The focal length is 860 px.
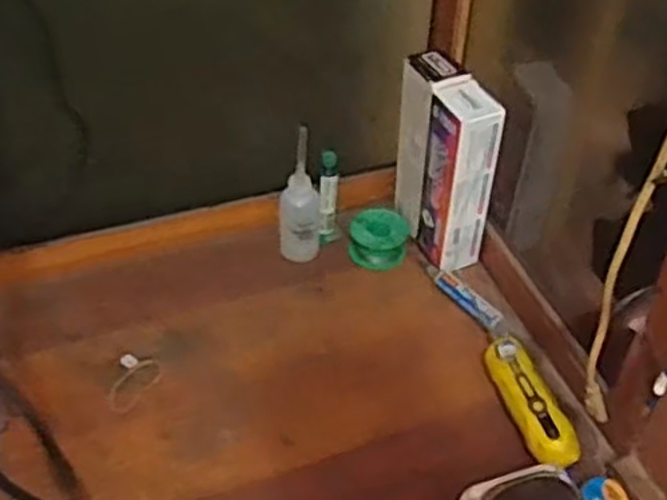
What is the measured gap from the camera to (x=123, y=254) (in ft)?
2.651

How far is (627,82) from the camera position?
883 millimetres

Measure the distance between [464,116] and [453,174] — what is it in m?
0.055

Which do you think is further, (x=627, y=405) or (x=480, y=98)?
(x=480, y=98)

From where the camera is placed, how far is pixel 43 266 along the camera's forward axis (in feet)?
2.582

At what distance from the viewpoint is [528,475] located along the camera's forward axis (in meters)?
0.572

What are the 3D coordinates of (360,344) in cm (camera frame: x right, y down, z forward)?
(2.4, 8.1, 74.4)

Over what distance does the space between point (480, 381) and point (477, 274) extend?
0.135 m

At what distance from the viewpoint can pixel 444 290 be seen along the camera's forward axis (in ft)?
2.571

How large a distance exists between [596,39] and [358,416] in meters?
0.482

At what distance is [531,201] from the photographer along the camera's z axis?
77.2 centimetres

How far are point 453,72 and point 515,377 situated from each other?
259mm

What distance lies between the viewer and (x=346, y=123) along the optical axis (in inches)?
34.72

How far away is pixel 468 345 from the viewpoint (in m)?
0.740

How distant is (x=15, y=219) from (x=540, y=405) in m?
0.502

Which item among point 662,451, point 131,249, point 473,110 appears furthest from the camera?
point 131,249

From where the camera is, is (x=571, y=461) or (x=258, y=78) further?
(x=258, y=78)

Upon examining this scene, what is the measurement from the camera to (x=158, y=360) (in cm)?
72.8

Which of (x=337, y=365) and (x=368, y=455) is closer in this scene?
(x=368, y=455)

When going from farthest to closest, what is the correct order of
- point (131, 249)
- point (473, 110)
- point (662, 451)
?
point (131, 249)
point (473, 110)
point (662, 451)

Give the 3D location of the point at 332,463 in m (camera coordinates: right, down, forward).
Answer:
(0.000, 0.161, 0.655)

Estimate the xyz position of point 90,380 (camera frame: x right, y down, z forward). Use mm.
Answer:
(-192, 104, 713)

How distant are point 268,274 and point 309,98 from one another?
0.643 feet
